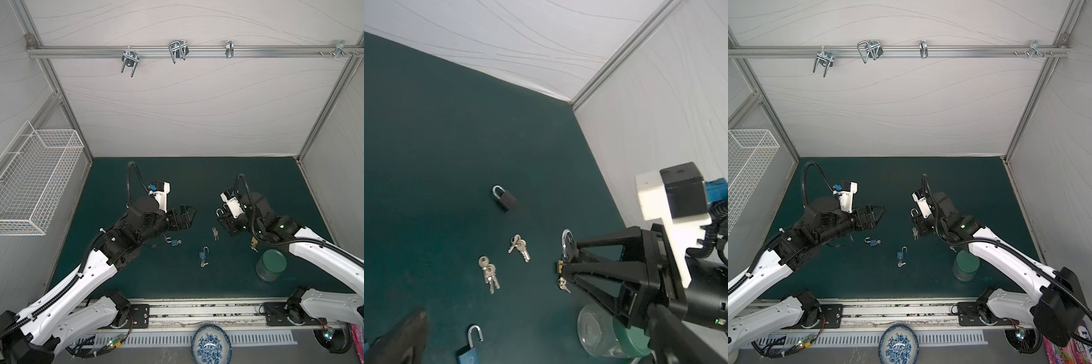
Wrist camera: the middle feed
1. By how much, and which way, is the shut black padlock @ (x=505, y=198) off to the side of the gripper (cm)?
left by 5.9
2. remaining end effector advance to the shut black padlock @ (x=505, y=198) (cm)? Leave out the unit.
33.7
